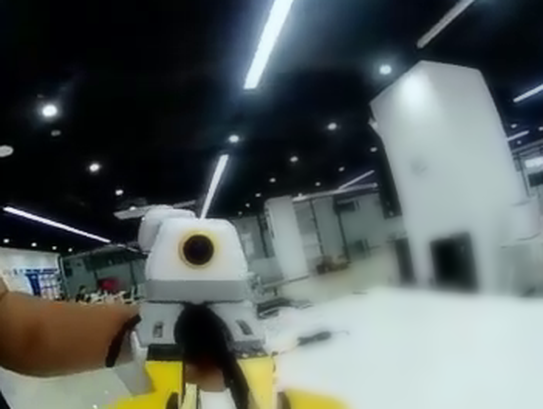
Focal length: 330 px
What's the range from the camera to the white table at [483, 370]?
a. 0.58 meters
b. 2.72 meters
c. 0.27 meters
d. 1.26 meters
a
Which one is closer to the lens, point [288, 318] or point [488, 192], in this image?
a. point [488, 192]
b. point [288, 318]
b
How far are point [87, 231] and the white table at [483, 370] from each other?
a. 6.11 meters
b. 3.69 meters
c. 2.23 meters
a
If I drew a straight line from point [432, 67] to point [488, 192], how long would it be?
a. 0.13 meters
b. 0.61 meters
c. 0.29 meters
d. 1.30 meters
d
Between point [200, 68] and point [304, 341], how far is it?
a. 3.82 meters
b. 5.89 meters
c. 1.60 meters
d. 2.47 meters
d
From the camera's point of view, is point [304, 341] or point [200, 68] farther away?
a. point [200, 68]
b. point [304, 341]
a
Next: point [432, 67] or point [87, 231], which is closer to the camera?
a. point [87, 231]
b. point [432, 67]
b
